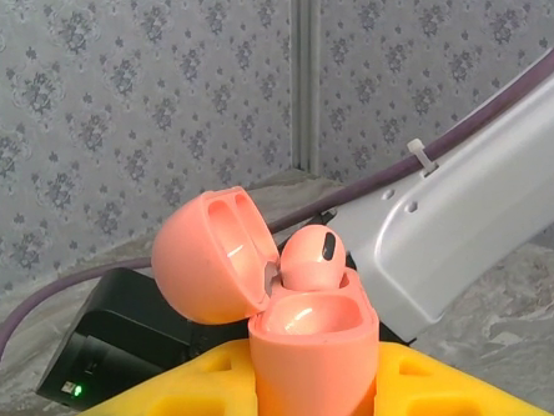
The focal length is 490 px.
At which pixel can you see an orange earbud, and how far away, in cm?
(311,259), 8.8 cm

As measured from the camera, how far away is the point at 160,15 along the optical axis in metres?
0.685

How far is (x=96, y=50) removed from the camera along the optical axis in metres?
0.629

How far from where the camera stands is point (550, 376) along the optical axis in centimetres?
47.8

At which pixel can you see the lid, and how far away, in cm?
[212, 256], 8.0 cm

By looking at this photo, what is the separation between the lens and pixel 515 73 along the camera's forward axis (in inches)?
28.07

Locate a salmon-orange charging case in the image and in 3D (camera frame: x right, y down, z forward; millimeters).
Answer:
(311, 389), at (5, 26, 72)

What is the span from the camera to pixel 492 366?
49.4 cm

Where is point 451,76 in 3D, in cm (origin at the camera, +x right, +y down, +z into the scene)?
(28.5, -21.5, 78.0)

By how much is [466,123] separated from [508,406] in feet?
0.483

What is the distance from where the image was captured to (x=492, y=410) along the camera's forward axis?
67mm

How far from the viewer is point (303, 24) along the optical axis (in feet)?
2.938

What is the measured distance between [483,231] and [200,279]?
0.487ft

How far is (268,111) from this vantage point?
92.3cm

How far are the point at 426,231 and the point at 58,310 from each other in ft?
1.676

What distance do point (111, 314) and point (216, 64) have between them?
2.035 ft

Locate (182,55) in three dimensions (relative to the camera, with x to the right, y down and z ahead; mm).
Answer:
(-141, -229, 734)

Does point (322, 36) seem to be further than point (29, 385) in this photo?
Yes

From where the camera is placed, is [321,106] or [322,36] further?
[321,106]

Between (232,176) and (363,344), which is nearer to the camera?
(363,344)
